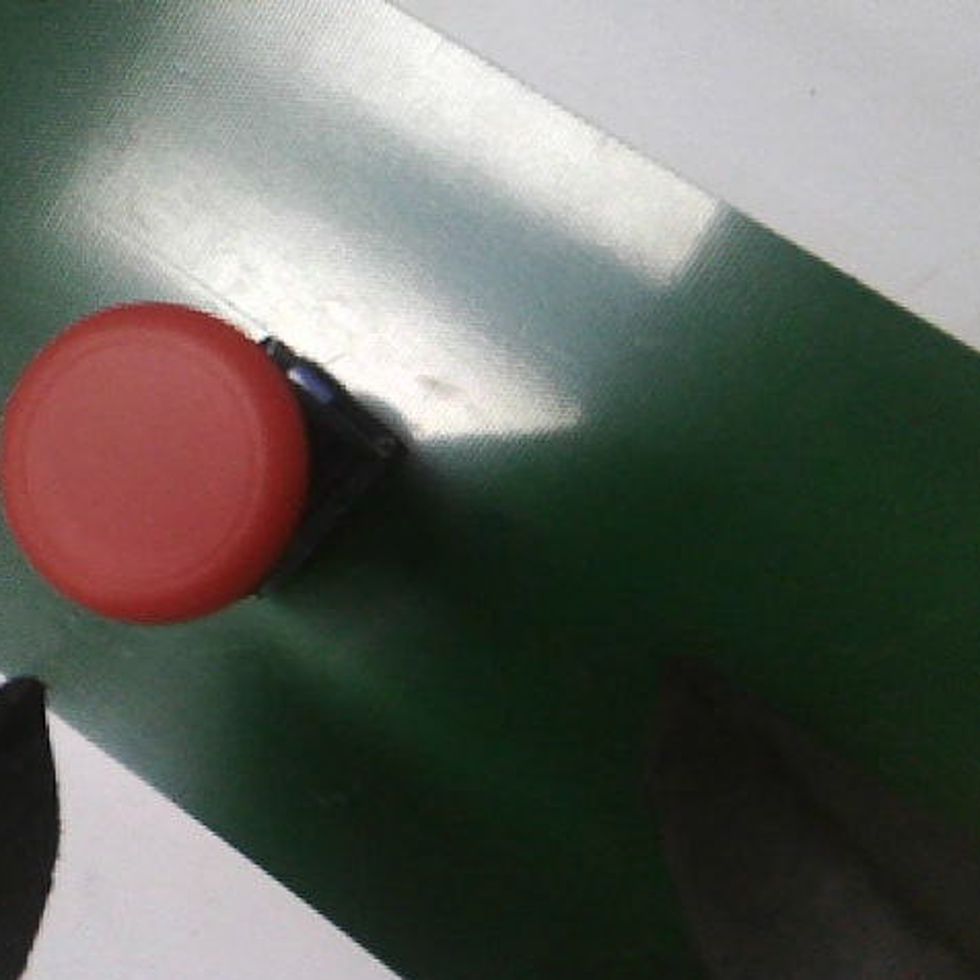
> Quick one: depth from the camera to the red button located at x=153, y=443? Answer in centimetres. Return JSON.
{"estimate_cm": 10.0}
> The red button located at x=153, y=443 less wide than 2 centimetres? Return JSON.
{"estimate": false}
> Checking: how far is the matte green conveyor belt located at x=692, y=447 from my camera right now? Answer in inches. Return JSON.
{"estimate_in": 7.0}
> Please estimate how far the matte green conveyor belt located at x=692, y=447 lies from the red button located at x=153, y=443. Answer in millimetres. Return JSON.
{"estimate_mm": 112}
